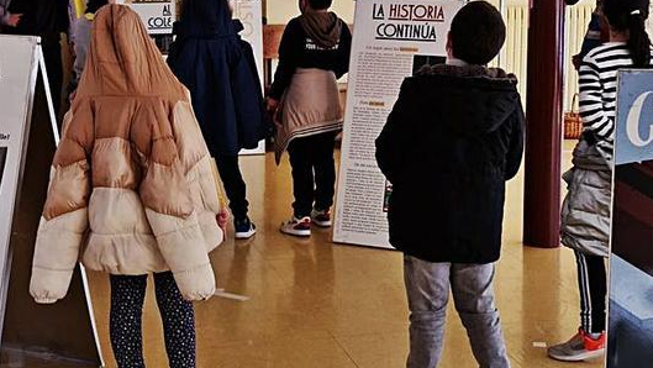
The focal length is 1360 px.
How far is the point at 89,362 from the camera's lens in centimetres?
527

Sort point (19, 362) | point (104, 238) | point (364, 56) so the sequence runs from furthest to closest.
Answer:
point (364, 56)
point (19, 362)
point (104, 238)

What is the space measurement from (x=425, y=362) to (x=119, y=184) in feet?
3.75

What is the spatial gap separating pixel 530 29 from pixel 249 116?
1.57m

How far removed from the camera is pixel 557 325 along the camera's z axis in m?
5.76

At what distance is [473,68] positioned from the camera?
4.25 m

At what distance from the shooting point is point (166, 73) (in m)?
4.41

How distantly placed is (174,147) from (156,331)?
1.73 metres

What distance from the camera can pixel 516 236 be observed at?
7.53 meters

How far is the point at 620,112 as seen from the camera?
328cm

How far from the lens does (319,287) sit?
21.1ft

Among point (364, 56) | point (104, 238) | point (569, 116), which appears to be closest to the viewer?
point (104, 238)

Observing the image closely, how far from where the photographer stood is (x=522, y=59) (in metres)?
11.6

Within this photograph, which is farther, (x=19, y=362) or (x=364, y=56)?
(x=364, y=56)

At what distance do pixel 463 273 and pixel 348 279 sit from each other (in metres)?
2.27

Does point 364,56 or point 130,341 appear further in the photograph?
point 364,56

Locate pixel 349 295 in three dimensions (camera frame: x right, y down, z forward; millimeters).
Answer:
(109, 517, 6260)

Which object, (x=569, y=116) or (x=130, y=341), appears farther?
(x=569, y=116)

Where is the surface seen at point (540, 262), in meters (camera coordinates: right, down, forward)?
(1.09, 0.40, 6.90)

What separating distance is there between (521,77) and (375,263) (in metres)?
5.37

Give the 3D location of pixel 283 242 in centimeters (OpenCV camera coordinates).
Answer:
(-24, 32, 743)

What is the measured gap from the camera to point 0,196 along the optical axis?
459cm

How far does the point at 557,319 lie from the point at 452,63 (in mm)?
1914
